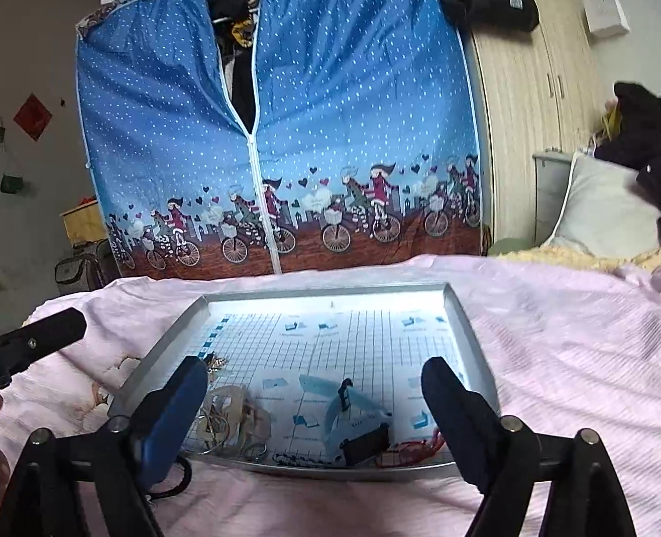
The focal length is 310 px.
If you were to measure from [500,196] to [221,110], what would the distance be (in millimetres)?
1052

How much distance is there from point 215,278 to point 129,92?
0.84 metres

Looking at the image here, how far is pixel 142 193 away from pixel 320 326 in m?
1.00

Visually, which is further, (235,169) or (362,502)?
(235,169)

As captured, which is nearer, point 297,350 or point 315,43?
point 297,350

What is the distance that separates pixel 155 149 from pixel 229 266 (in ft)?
1.74

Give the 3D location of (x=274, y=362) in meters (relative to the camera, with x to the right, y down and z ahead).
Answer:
(-0.060, 0.103, 0.325)

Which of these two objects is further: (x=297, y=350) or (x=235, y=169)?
(x=235, y=169)

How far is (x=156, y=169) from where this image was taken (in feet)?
3.16

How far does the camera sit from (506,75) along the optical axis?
2.784 ft

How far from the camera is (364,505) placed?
0.16 m

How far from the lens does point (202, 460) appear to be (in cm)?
20.4

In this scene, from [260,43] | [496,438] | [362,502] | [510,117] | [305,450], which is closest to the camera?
[496,438]

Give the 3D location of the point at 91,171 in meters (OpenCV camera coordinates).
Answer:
(-1.022, -0.434, 0.987)

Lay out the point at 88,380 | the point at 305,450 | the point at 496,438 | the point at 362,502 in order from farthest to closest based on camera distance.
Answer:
the point at 88,380 → the point at 305,450 → the point at 362,502 → the point at 496,438

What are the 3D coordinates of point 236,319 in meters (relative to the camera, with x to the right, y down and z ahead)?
(-0.132, 0.071, 0.419)

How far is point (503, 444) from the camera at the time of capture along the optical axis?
0.205ft

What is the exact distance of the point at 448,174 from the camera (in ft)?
3.17

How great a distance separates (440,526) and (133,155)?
1295 mm

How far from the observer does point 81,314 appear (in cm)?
12.8

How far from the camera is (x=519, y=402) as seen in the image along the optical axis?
0.21m

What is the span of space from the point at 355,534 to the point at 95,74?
62.12 inches

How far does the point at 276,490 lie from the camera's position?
18.0 cm
